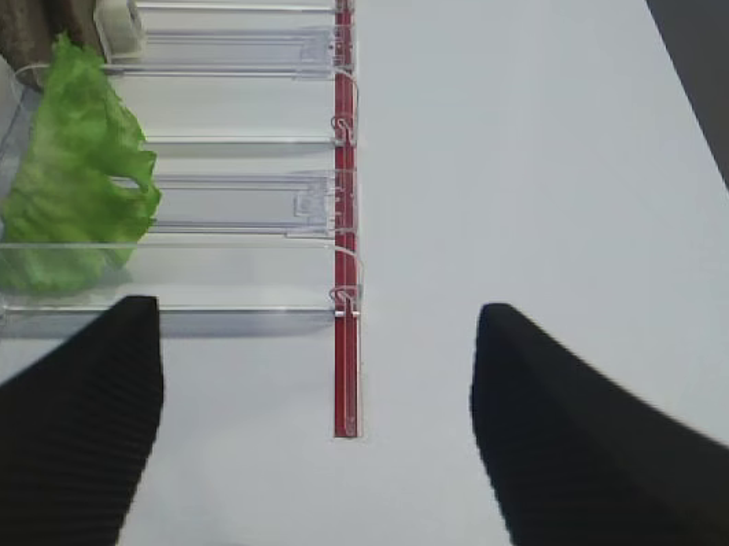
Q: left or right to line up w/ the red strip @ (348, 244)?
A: right
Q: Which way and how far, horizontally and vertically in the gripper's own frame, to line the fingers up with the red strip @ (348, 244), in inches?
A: right: 0.5 and down: 3.1
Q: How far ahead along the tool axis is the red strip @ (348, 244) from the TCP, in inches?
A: 7.8
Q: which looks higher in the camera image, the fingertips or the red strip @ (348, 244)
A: the red strip @ (348, 244)
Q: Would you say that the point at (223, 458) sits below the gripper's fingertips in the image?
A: yes
